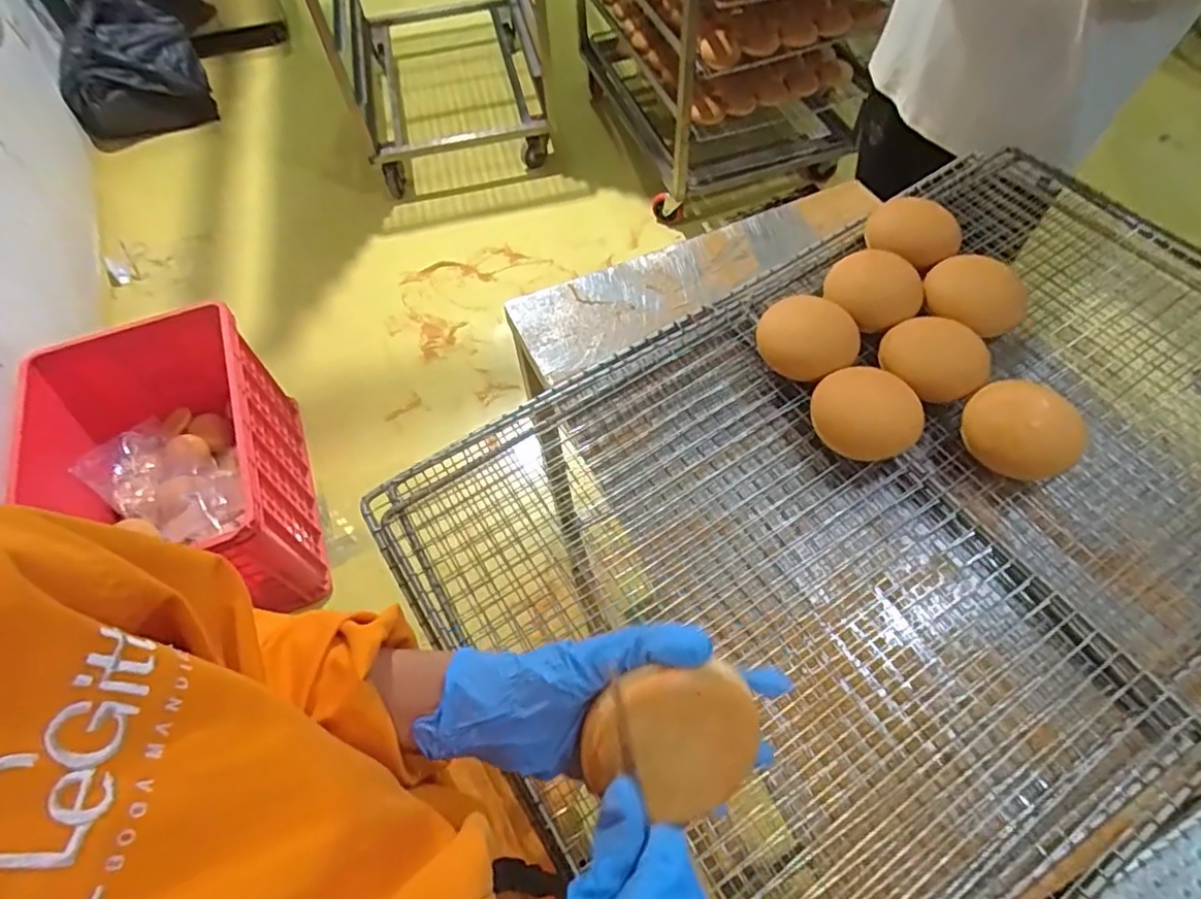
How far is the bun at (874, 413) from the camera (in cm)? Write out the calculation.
Opposite edges: (810, 413), (924, 413)
True size ~ 10.9 cm
Size in pixels = 924 - 810 = 114 px
Focal length ~ 630 px
Distance from the camera = focal length * true size / size in pixels = 630 * 10.9 / 114 = 60.2 cm
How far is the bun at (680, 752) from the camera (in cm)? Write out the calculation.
Opposite edges: (579, 744), (760, 744)
True size ~ 10.0 cm
Size in pixels = 760 - 579 = 181 px
Distance from the camera = focal length * true size / size in pixels = 630 * 10.0 / 181 = 34.8 cm
